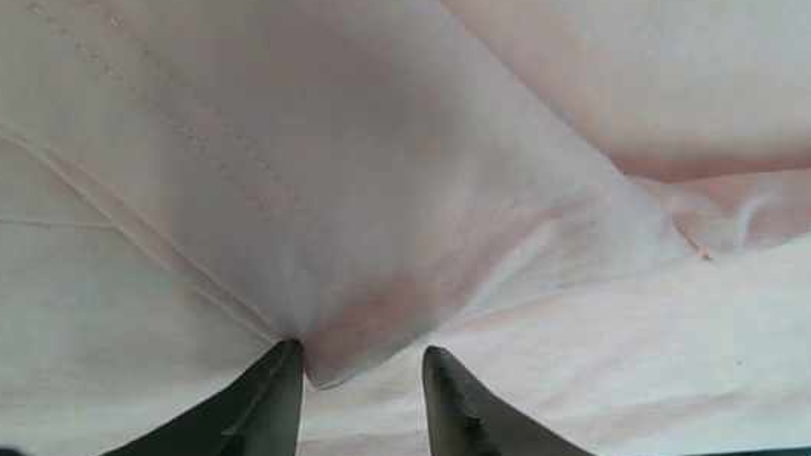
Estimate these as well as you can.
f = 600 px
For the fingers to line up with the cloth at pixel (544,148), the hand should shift 1.6 inches to the right.
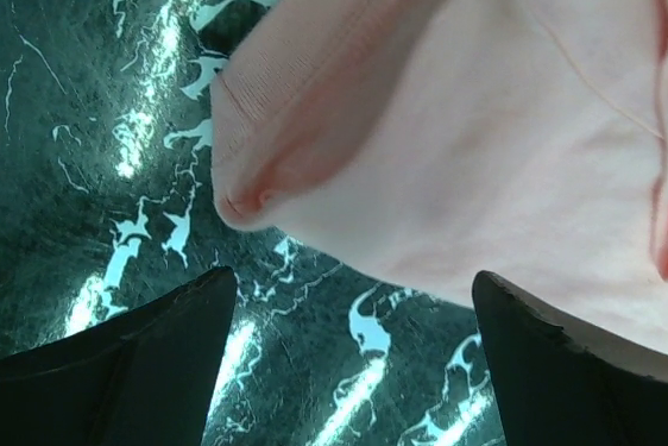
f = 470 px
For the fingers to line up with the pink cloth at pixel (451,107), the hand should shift 1.2 inches to the right.
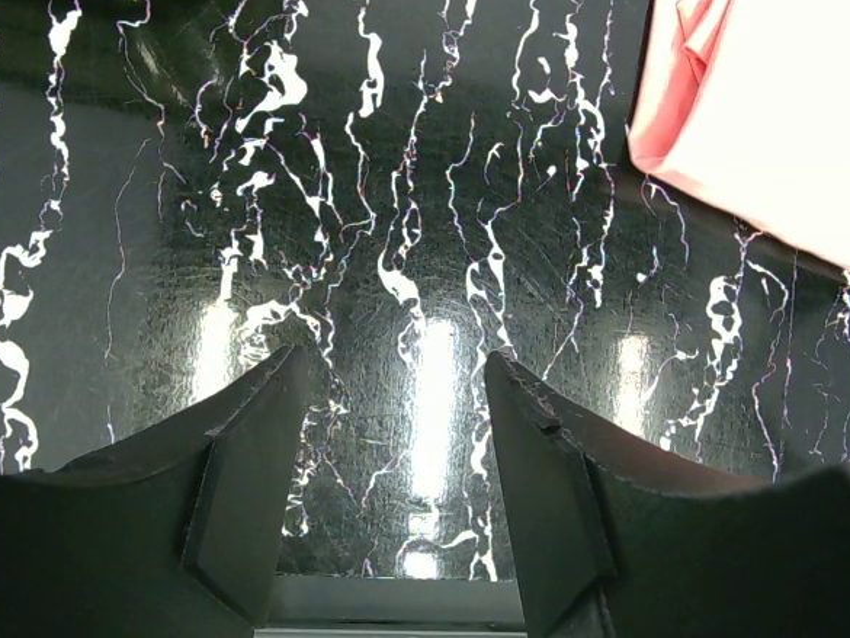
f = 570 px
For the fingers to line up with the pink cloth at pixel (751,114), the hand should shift 8.2 inches to the right.
